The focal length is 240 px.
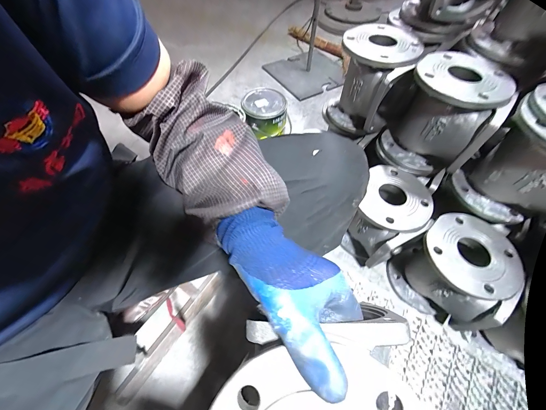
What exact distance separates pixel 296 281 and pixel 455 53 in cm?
60.3

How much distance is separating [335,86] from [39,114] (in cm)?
113.9

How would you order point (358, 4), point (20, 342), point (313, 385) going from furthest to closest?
point (358, 4) > point (20, 342) > point (313, 385)

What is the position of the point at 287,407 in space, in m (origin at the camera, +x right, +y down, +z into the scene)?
(0.011, 0.149, 0.176)

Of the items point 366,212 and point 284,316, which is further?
point 366,212

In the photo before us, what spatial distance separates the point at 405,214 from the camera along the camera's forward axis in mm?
529

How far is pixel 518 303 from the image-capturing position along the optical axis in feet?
1.46

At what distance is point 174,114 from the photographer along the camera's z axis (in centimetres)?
24.4

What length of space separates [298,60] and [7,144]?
50.69 inches

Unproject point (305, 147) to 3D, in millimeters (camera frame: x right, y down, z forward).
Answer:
(38, -68, 282)

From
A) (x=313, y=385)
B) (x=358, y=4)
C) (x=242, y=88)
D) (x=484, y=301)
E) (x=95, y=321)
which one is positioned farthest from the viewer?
(x=358, y=4)

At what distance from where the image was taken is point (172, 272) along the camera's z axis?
0.30 metres

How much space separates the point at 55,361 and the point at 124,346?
0.209 feet

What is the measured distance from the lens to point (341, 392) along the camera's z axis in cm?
16.1

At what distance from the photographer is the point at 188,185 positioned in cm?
23.9

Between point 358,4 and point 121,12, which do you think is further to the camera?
point 358,4

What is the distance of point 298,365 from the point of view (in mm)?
170

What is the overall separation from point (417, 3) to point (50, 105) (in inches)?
30.96

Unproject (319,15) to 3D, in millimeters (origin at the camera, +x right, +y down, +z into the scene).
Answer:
(263, -1065, 1341)

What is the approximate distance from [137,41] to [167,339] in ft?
1.90

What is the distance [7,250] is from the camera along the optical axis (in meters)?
0.16

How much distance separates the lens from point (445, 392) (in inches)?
14.36

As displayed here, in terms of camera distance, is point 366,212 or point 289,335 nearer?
point 289,335
